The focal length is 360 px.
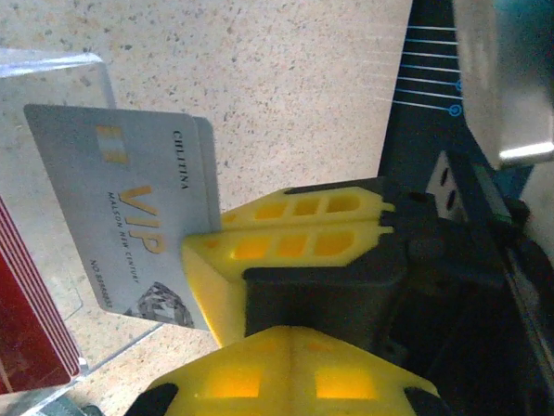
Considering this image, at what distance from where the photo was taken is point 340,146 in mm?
427

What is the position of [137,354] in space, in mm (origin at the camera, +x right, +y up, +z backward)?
(-89, -94, -231)

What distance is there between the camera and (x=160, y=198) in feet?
0.37

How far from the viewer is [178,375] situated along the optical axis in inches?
2.59

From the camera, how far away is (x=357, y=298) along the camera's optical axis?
78 millimetres

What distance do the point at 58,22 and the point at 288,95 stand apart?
0.606 feet

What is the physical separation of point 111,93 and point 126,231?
8.2 centimetres

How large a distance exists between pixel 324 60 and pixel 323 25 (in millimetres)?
31

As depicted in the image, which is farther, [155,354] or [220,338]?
[155,354]

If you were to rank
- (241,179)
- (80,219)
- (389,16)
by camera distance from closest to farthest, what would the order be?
(80,219), (241,179), (389,16)

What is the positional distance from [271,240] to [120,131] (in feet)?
0.17

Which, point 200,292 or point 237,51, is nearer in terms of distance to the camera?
point 200,292

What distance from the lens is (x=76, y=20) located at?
148 mm

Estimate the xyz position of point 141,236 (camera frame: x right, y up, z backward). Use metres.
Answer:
(-0.045, -0.009, -0.121)

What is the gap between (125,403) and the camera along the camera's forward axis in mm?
234

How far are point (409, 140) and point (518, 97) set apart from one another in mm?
564

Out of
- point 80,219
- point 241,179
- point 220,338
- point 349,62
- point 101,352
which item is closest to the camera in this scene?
point 220,338

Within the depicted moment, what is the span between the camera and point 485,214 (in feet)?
0.30

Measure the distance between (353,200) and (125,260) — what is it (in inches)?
3.24

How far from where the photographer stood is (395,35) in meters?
0.49

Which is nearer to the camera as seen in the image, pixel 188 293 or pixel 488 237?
pixel 488 237

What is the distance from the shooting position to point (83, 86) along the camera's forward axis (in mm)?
157

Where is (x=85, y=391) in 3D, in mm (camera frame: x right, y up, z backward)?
(-108, -104, -204)
